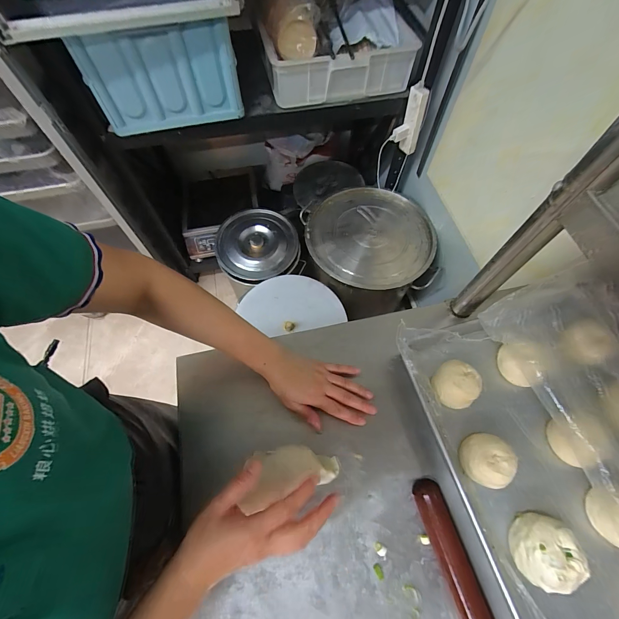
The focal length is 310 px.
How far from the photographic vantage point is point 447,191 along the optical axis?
3.319 ft

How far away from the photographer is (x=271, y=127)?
3.183 feet

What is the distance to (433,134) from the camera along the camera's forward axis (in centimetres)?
101.2

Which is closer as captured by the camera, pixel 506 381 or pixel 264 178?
pixel 506 381

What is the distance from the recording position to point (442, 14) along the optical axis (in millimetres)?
720

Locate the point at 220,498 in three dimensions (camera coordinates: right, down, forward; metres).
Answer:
(-0.092, 0.197, 0.321)

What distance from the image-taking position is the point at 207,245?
56.56 inches

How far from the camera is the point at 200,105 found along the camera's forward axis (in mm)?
855

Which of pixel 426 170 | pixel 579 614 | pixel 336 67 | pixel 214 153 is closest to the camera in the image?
pixel 579 614

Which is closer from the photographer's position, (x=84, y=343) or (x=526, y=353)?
(x=526, y=353)

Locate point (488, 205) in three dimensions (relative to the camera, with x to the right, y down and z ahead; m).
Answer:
(0.499, -0.290, 0.855)

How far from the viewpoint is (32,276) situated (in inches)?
9.20

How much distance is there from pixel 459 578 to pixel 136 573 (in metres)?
0.40

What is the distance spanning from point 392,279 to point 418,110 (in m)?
0.51

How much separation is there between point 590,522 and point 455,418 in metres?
0.21

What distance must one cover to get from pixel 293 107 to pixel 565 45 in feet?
2.10

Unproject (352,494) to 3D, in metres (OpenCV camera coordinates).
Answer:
(0.062, 0.265, 0.439)

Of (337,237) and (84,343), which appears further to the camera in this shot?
(84,343)

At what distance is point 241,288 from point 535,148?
0.94m

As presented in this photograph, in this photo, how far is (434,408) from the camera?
471 mm

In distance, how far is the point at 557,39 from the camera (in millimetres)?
612

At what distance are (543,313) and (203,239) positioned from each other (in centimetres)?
131.1

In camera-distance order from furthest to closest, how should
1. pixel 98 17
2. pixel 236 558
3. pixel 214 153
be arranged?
pixel 214 153 > pixel 98 17 > pixel 236 558
